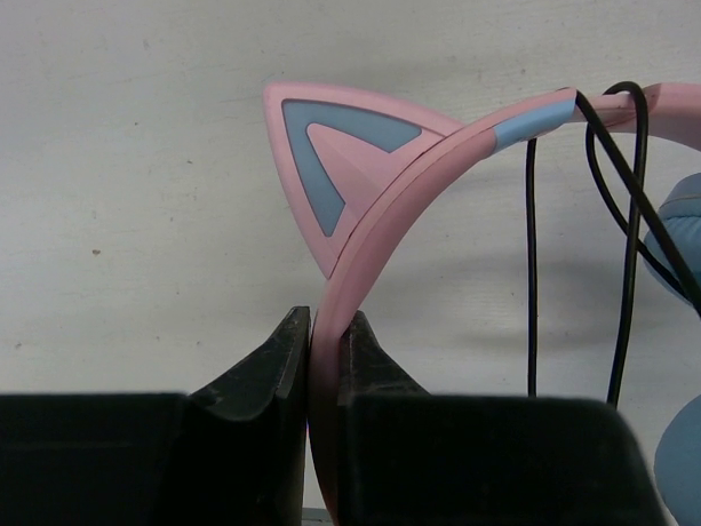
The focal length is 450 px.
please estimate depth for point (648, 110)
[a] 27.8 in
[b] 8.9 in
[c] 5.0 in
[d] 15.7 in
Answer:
c
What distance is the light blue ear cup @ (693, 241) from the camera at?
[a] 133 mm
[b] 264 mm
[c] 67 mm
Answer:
a
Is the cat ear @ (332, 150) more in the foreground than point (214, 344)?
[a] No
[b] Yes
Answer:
b
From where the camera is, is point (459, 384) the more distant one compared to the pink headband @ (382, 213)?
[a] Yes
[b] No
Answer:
a
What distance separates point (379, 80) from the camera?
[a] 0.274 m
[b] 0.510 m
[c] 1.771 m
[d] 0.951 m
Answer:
a
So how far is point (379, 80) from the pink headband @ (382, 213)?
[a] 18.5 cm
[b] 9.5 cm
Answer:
a
